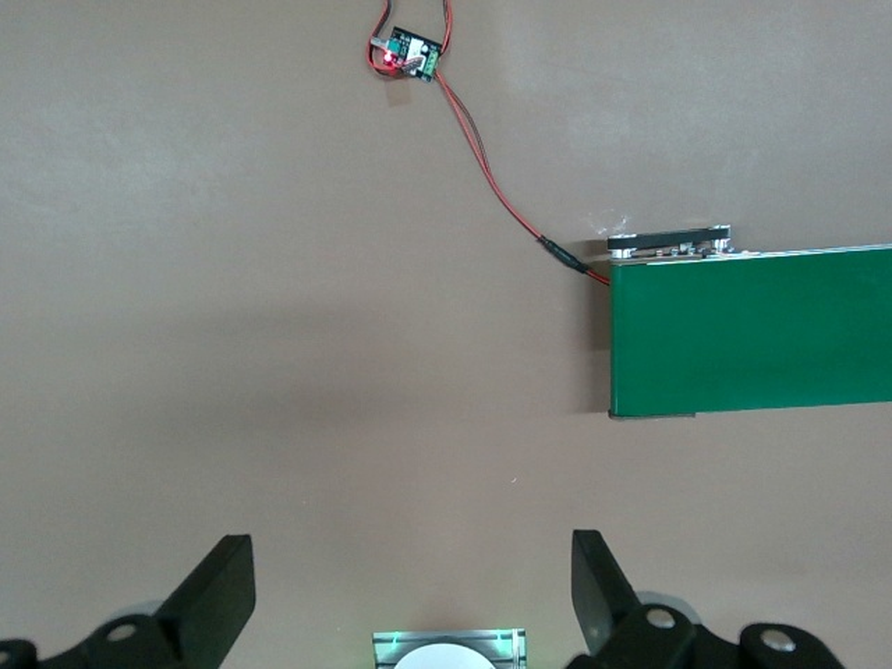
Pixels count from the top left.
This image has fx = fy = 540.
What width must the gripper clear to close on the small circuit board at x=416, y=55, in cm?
4.8 centimeters
